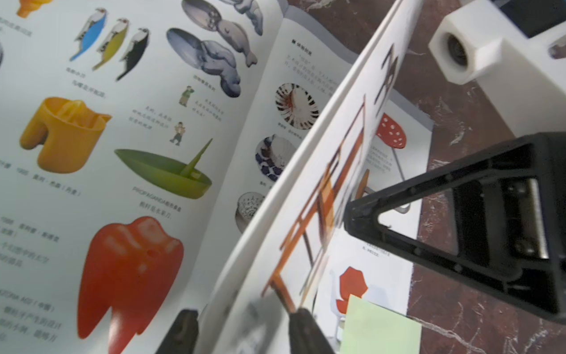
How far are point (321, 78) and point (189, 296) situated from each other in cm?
17.7

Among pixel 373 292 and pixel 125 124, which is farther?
pixel 373 292

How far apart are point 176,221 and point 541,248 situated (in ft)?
0.511

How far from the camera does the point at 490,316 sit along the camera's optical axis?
0.337 meters

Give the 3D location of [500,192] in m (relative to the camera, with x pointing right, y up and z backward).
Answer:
(0.089, -0.005, -0.140)

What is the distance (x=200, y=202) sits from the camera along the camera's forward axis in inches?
6.77

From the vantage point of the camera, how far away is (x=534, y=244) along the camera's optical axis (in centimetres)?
13.1

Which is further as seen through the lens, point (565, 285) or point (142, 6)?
point (142, 6)

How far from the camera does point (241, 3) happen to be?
8.07 inches

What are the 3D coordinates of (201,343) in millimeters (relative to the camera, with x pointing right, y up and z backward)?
(-21, -39, -76)

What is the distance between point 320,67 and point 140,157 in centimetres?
15.9

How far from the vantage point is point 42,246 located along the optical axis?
0.125m

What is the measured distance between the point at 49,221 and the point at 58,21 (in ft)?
0.326

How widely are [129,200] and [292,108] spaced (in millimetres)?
129

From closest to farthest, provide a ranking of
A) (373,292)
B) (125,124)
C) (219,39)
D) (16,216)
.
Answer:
(16,216)
(125,124)
(219,39)
(373,292)

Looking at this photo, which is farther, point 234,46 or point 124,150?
point 234,46

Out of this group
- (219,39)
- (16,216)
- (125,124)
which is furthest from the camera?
(219,39)

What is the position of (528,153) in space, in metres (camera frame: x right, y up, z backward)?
(0.095, 0.010, -0.133)

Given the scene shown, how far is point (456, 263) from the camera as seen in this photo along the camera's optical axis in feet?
0.467

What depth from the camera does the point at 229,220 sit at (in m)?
0.188

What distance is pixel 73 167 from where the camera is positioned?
0.443 ft

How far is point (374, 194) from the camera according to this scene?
0.156 meters

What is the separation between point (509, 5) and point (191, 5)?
0.572 ft
